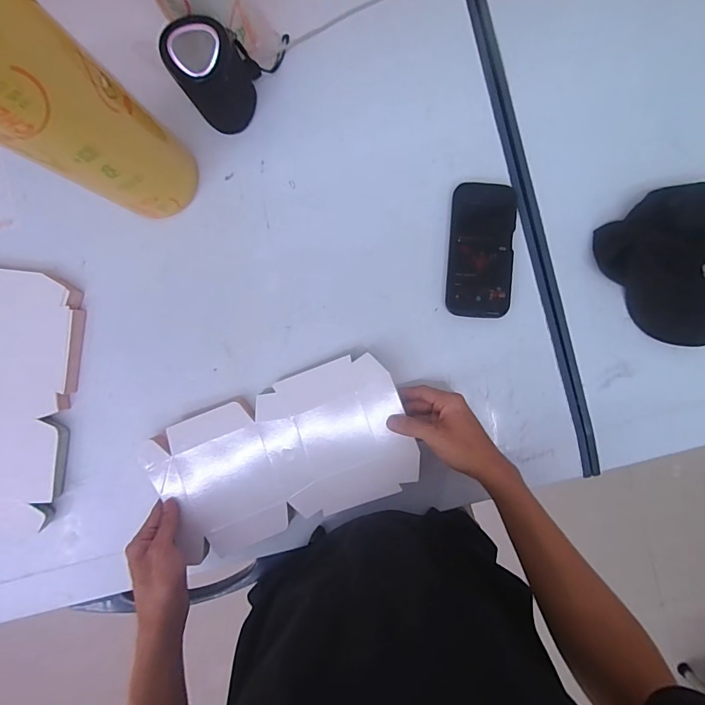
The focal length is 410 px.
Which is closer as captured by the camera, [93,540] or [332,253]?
[332,253]

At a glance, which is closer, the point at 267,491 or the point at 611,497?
the point at 267,491

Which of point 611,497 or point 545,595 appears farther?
point 611,497

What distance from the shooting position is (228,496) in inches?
20.75

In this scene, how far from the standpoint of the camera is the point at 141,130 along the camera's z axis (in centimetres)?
41.2

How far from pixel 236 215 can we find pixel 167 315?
0.528 ft

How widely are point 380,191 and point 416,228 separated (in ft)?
0.22

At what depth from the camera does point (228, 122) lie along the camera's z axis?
516mm

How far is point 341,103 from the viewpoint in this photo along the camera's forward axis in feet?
1.71

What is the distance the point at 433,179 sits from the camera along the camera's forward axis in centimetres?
51.2

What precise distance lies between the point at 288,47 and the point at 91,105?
11.40 inches

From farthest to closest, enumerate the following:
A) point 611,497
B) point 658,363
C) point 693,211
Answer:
point 611,497, point 658,363, point 693,211

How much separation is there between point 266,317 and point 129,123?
24.8 cm

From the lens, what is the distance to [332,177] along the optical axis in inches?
20.62

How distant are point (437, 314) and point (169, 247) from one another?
36.5 cm

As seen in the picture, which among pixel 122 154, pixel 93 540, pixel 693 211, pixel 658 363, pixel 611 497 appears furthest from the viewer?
pixel 611 497

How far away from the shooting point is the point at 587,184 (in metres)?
0.50

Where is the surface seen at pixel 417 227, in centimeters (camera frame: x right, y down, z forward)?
(8.6, -16.3, 51.7)

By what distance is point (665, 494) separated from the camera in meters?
1.42

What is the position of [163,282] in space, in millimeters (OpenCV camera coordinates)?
(-250, -93, 551)

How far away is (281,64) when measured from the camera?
1.701 ft

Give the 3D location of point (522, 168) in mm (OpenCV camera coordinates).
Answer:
(221, -238, 507)

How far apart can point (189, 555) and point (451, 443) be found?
35.1 centimetres
